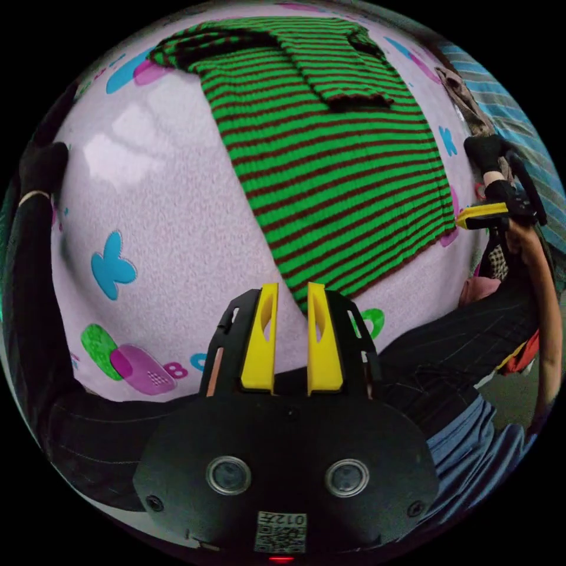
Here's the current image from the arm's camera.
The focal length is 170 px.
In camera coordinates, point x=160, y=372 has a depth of 7.1 in.
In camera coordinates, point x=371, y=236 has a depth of 6.2 in.
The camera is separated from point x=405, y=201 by 5.8 in.
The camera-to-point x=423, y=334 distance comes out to 9.4 in.
